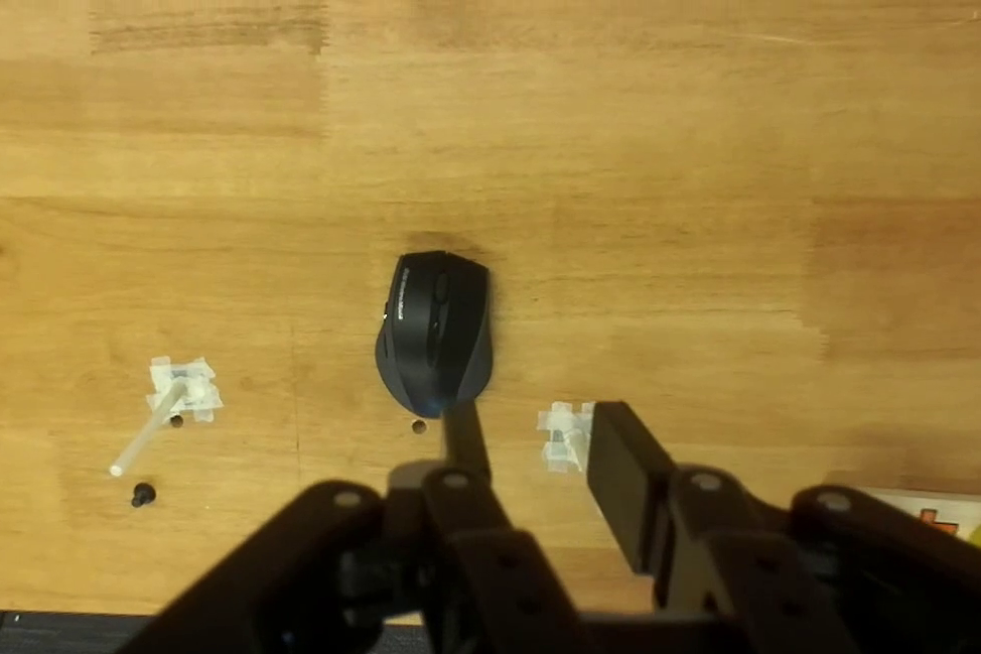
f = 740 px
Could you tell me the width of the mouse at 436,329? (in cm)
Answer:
roughly 6.6 centimeters
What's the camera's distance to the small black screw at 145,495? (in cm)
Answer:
roughly 50.5 centimeters
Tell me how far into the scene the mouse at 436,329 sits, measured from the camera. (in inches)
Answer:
roughly 16.6 inches
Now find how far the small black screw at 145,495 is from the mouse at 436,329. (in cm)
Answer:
roughly 23.8 centimeters
